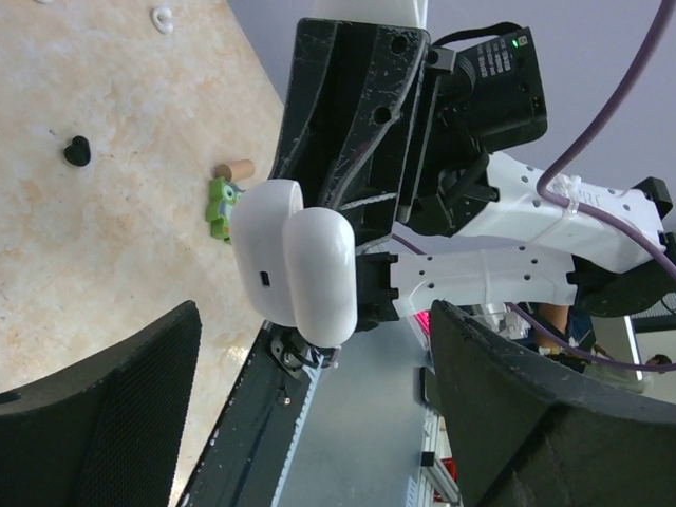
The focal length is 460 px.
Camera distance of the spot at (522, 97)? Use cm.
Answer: 27.2
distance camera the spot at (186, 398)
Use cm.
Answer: 12.9
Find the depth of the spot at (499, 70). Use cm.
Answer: 27.2
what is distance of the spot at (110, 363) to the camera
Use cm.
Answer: 9.0
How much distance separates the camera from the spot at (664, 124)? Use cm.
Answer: 66.0
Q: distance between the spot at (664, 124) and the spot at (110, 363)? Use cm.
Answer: 79.0
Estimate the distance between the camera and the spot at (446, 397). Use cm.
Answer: 13.0
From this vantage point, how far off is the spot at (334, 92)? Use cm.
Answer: 21.3
